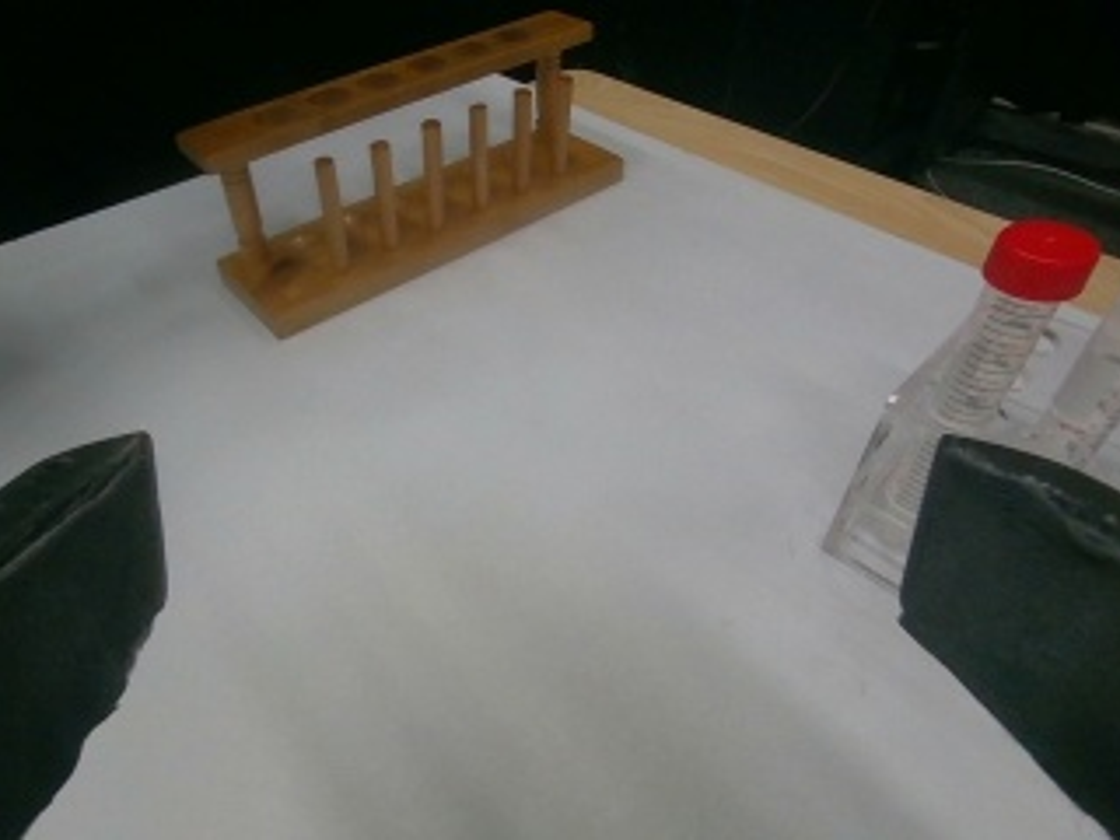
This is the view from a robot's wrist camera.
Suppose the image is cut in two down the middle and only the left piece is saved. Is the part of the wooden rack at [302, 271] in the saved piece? Yes
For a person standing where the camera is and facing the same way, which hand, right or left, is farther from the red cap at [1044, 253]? Left
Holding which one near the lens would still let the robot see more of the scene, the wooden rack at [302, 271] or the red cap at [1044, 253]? The red cap
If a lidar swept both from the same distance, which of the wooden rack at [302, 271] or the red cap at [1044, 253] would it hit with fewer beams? The red cap
